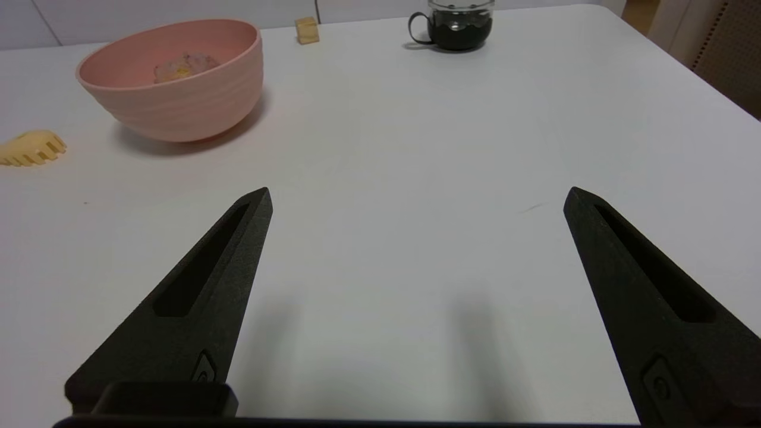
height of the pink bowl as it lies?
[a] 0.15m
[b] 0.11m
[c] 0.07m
[c]
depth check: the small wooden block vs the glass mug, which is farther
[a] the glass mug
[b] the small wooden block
[b]
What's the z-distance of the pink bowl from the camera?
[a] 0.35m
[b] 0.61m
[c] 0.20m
[a]
